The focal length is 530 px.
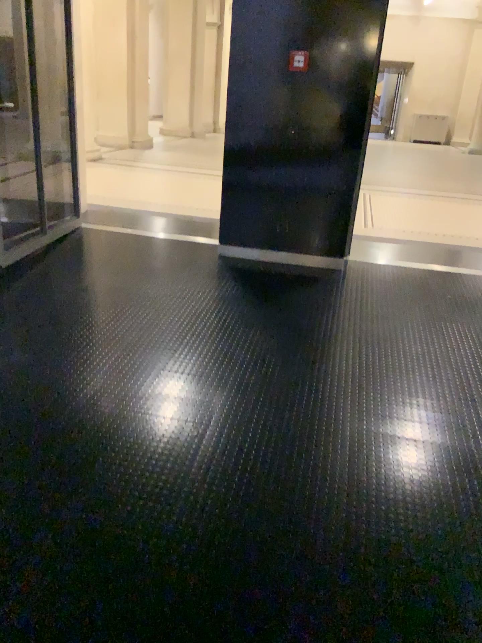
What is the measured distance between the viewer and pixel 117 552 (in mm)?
1723

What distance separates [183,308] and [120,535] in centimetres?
180

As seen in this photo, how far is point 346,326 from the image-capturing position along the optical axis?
331 centimetres

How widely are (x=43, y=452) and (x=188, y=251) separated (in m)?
2.56

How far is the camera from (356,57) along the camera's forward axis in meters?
3.72

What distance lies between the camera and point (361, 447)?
2277 mm

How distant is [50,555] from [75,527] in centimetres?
13

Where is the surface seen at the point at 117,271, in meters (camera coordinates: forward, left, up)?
(3.94, 0.90, 0.32)

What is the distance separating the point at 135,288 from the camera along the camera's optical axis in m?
3.65

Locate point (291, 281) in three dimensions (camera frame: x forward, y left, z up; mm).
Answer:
(3982, -381, 247)

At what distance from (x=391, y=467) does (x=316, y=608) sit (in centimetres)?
75

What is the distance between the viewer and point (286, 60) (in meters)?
3.73

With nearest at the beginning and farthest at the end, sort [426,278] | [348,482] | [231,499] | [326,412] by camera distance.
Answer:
[231,499] < [348,482] < [326,412] < [426,278]

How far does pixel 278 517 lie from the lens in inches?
74.5

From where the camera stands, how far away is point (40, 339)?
296 centimetres

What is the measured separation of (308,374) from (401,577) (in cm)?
122

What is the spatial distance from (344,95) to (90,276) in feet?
7.32

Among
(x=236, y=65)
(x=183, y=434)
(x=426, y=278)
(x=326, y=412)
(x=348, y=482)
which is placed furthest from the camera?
(x=426, y=278)

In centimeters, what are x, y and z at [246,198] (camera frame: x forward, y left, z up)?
(420, -5, 91)

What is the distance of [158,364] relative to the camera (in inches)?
109

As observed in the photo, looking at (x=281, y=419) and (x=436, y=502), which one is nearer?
(x=436, y=502)

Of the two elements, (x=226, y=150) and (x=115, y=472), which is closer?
(x=115, y=472)

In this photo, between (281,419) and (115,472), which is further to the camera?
(281,419)
